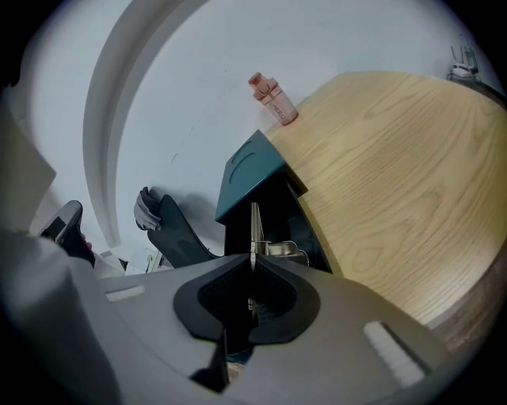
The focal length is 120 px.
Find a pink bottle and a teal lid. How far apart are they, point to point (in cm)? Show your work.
Pink bottle: at (272, 98), depth ~ 29.7 cm
Teal lid: at (247, 172), depth ~ 20.9 cm
Gap in the image plane ~ 26.8 cm
Depth gap = 29.7 - 20.9 = 8.8 cm
Total distance = sqrt(gap in the image plane**2 + depth gap**2) = sqrt(26.8**2 + 8.8**2) = 28.2 cm
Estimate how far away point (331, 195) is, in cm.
14.5
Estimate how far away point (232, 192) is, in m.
0.210
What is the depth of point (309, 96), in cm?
37.2
